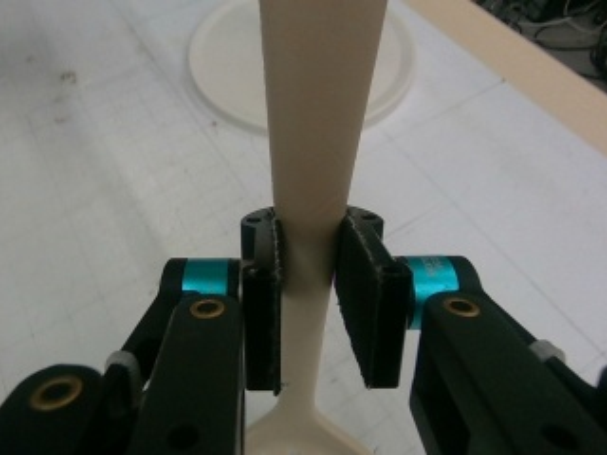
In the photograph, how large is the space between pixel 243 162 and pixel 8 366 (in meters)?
0.21

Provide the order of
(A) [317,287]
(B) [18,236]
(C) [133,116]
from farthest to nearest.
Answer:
(C) [133,116], (B) [18,236], (A) [317,287]

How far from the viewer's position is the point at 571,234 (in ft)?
1.00

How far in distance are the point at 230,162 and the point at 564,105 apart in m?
0.28

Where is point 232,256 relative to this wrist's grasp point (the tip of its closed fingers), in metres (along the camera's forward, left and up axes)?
(0.166, 0.047, -0.012)

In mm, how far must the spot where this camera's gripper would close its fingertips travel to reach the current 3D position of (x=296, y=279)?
7

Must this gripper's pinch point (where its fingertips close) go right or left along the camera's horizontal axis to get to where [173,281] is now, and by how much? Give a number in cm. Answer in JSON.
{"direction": "left", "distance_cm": 2.5}

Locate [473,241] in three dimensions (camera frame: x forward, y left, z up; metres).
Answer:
(0.297, -0.117, -0.010)

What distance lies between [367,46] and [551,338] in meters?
0.26

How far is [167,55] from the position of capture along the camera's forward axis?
384mm

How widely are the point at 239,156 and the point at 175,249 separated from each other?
93mm

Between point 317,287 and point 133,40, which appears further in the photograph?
point 133,40

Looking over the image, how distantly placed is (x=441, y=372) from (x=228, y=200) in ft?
0.83

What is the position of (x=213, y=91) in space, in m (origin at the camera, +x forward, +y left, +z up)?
(0.348, 0.078, 0.117)

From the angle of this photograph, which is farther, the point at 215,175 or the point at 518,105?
the point at 518,105

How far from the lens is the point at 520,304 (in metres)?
0.28

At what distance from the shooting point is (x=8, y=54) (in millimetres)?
379

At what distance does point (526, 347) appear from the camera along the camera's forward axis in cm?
6.2

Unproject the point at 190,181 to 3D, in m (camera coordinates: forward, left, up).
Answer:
(0.312, 0.088, 0.036)

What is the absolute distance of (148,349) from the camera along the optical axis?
70 mm

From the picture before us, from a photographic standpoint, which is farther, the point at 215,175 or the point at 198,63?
the point at 198,63

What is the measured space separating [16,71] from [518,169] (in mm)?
452

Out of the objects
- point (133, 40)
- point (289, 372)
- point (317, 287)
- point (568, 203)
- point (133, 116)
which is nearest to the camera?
point (317, 287)

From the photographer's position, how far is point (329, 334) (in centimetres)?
25.6

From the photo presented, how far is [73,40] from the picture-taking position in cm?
39.1

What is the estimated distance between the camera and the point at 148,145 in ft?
1.08

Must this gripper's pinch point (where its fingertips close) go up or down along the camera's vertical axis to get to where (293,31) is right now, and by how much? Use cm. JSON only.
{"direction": "up", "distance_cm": 3.8}
